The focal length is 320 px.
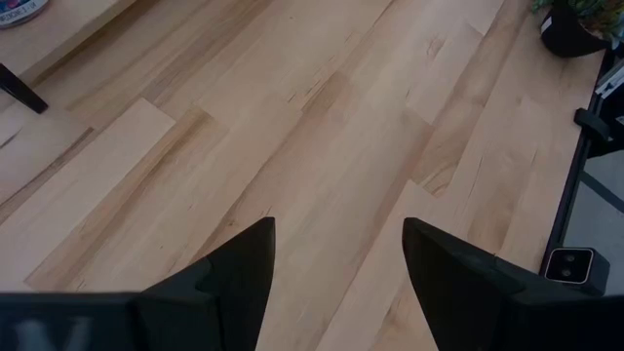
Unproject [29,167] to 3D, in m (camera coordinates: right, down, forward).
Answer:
(-0.242, -0.010, 0.265)

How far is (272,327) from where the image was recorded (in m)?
0.28

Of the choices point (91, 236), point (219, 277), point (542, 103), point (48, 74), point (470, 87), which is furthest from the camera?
point (542, 103)

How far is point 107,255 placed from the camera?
264 mm

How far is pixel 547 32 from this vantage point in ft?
1.57

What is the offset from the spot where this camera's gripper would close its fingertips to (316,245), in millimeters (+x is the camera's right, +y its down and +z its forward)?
(-8, 47, 204)

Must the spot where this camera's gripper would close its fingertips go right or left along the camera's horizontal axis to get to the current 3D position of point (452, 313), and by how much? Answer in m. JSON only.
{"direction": "right", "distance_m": 0.024}

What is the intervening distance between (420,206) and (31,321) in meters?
0.36

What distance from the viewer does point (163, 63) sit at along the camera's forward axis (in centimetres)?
32.0

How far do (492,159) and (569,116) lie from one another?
0.18m

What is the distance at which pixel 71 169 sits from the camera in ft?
0.90

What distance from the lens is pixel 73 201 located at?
0.27m

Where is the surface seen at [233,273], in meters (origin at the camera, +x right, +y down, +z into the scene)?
(-0.017, 0.020, 0.065)

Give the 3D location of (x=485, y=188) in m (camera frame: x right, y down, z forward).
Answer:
(0.210, 0.012, 0.387)

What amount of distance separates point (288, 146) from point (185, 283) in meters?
0.28

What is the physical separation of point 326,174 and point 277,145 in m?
0.06

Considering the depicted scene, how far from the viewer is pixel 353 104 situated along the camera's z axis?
36.8 centimetres

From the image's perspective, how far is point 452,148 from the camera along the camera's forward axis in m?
0.39

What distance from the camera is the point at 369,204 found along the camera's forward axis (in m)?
0.34

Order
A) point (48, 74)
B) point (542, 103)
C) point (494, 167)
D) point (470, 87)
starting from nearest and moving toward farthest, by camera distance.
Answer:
1. point (48, 74)
2. point (494, 167)
3. point (470, 87)
4. point (542, 103)

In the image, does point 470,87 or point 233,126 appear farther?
point 470,87

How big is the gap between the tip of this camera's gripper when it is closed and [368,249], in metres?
0.23

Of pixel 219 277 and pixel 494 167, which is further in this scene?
pixel 494 167

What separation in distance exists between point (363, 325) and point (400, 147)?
0.20 metres

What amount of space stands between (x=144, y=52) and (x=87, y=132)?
0.324 feet

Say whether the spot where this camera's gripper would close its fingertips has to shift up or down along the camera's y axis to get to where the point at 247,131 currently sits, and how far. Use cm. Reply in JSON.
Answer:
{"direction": "up", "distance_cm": 6.8}

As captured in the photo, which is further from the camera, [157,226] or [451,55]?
[451,55]
